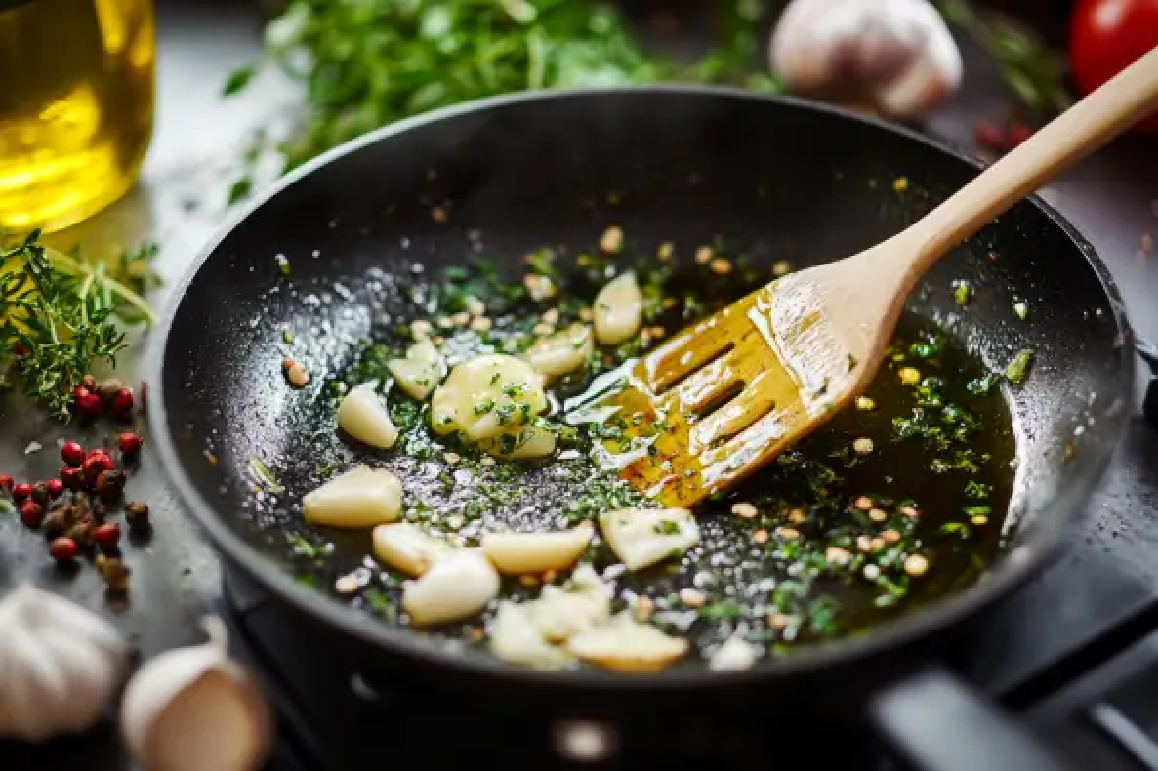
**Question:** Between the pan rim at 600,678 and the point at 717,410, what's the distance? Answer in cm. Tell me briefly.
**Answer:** Close to 15.1cm.

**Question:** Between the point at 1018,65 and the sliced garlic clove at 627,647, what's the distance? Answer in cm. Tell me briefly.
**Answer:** Close to 33.8cm.

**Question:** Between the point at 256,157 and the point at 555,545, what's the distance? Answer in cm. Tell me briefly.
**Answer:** Close to 24.1cm.

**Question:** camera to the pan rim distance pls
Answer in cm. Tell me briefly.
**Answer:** Maybe 49.8cm.

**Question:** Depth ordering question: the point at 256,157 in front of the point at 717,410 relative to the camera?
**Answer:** no

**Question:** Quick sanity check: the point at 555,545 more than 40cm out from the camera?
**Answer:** yes

